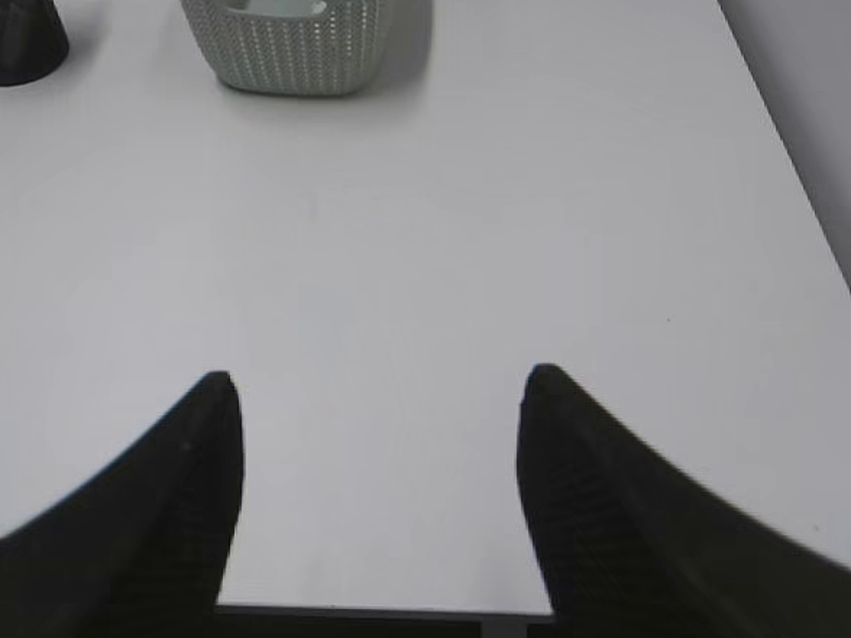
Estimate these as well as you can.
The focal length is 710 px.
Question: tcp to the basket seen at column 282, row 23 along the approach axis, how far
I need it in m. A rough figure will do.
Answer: It's 0.39 m.

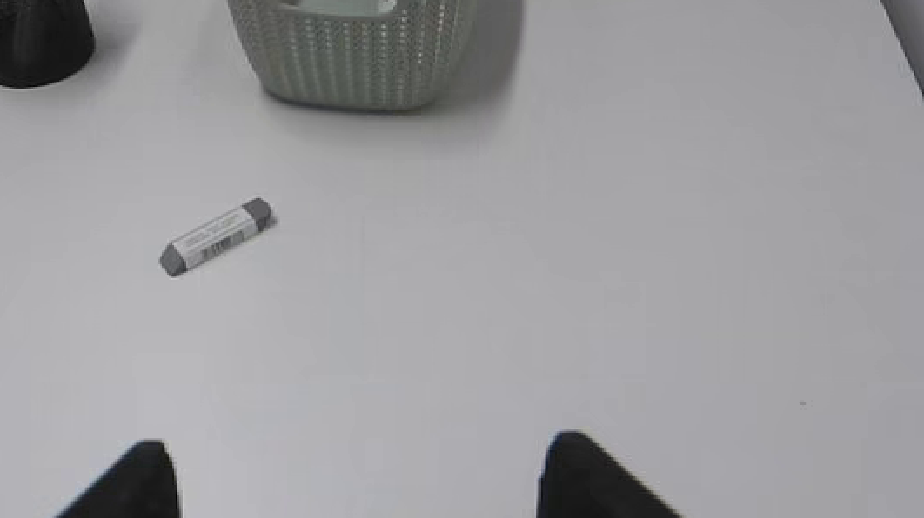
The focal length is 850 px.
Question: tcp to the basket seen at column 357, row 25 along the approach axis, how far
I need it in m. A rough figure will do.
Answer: It's 0.39 m.

